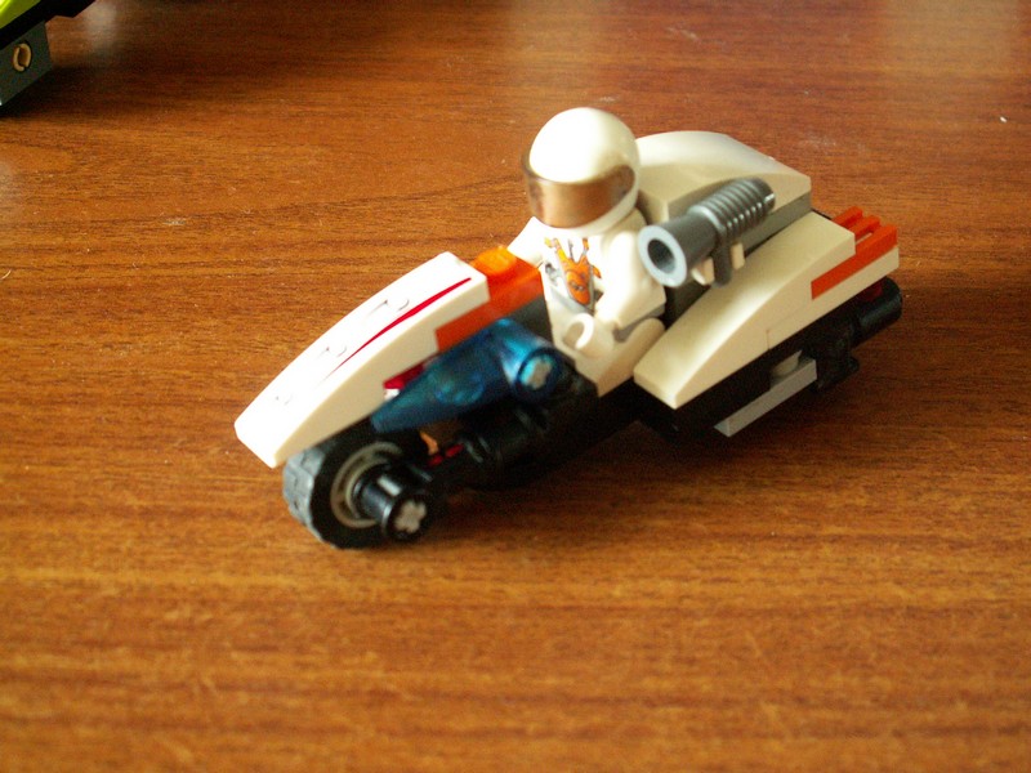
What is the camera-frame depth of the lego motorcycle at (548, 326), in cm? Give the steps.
Edges: (289, 510), (879, 217)
Physical span across the line of sight ≈ 8.5 cm
Span in pixels = √((879 − 289)² + (510 − 217)²) = 659 px
Focal length ≈ 1850 px
Distance from the camera = focal length × physical span ÷ span in pixels = 1850 × 8.5 ÷ 659 = 23.9 cm
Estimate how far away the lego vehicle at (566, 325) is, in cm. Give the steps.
Edges: (339, 548), (763, 153)
Physical span across the line of sight ≈ 7.4 cm
Span in pixels = √((763 − 339)² + (548 − 153)²) = 579 px
Distance from the camera = focal length × physical span ÷ span in pixels = 1850 × 7.4 ÷ 579 = 23.6 cm
